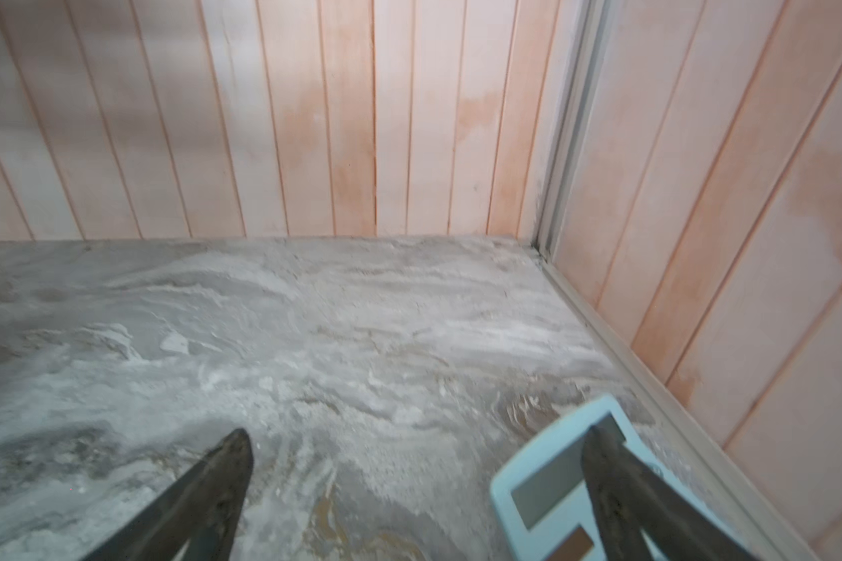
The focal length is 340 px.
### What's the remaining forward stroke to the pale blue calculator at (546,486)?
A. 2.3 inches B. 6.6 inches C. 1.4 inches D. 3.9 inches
A

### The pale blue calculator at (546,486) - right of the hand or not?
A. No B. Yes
B

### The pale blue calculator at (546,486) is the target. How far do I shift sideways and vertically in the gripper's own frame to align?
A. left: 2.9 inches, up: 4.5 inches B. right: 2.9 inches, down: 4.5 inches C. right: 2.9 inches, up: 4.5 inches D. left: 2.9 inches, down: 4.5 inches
B

